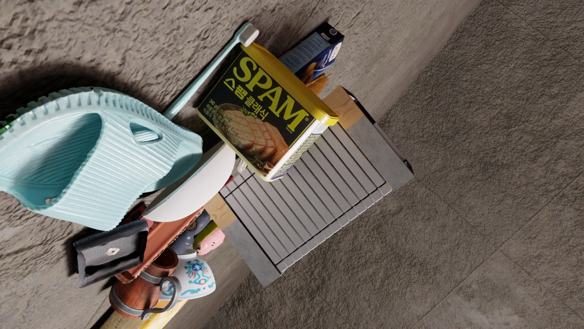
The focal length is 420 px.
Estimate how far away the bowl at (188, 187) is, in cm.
54.9
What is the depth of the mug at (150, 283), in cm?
70.6
